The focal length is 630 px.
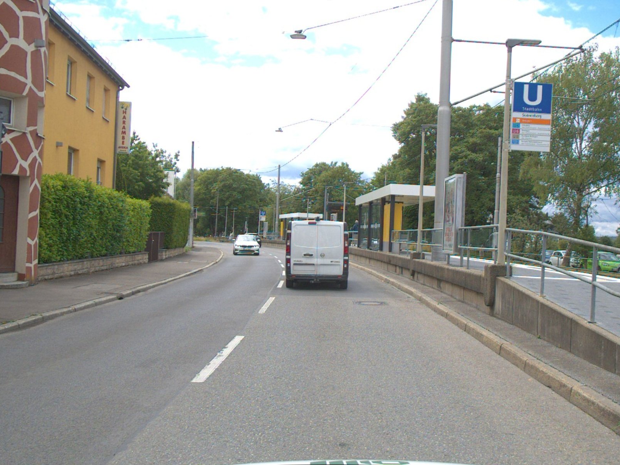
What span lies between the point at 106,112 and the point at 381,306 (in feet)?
69.9

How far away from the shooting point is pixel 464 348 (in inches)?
345

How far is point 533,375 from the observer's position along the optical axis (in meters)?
7.06

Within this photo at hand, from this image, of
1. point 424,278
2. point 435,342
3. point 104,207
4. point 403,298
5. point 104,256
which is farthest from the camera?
point 104,256

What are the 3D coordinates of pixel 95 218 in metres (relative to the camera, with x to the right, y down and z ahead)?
(-6.77, -0.41, 19.96)

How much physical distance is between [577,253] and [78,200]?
29.4 meters

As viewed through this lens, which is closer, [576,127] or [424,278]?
[424,278]

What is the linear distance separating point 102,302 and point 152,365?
7011 mm

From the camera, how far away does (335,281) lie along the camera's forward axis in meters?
17.5

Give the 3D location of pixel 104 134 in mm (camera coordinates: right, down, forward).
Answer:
(-9563, -4340, 29310)

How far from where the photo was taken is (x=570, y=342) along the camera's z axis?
25.4 ft

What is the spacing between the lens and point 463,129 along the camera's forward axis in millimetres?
59303

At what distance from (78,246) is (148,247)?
961 cm

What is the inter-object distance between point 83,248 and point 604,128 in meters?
33.2

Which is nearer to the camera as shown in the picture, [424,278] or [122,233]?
[424,278]

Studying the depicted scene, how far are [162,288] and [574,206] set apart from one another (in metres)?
26.2

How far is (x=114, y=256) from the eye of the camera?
22.5 m

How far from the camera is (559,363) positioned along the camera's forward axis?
7.01 m

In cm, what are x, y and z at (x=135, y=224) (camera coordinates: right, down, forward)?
(-689, -28, 2492)

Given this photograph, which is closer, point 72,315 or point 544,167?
point 72,315

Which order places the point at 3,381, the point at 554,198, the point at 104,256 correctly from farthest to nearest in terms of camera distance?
the point at 554,198, the point at 104,256, the point at 3,381

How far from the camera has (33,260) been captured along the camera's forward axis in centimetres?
1502

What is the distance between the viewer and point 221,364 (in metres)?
7.37
